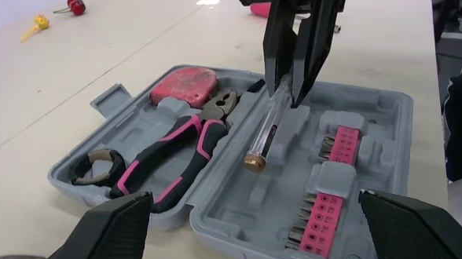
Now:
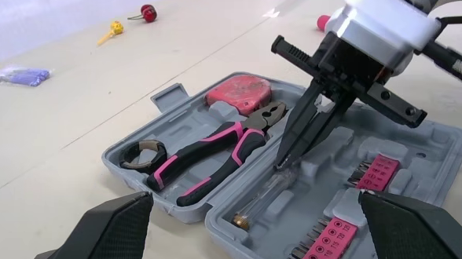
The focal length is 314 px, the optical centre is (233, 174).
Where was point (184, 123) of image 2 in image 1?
[133, 126]
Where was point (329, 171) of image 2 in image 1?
[298, 149]
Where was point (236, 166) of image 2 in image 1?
[205, 161]
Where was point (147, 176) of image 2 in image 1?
[109, 189]
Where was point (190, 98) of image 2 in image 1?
[134, 99]
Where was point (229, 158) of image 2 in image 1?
[196, 154]
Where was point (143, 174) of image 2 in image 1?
[103, 188]
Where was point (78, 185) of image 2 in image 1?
[22, 215]
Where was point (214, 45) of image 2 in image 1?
[141, 41]
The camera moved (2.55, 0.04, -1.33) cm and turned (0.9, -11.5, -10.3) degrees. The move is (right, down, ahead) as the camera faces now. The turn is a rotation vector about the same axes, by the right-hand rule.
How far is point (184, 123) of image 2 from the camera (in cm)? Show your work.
Match in image 1: (133, 126)
Lens distortion: small
Without the rotation = (133, 126) rotated by (-0.9, 11.5, 10.3) degrees = (208, 122)
Disparity in x = 208 - 184 = 24 px
Pixels from centre = 208 - 233 = -25 px
Depth = (focal length * move right - pixels from centre * move ahead) / disparity = (314 * 2.55 - (-25) * (-1.33)) / 24 = (800.7 - 33.25) / 24 = 767.45 / 24 = 32.0 cm
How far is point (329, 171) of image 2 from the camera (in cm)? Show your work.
Match in image 1: (298, 149)
Lens distortion: small
Without the rotation = (298, 149) rotated by (-0.9, 11.5, 10.3) degrees = (370, 171)
Disparity in x = 370 - 329 = 41 px
Pixels from centre = 370 - 233 = 137 px
Depth = (focal length * move right - pixels from centre * move ahead) / disparity = (314 * 2.55 - 137 * (-1.33)) / 41 = (800.7 - (-182.21)) / 41 = 982.91 / 41 = 24.0 cm
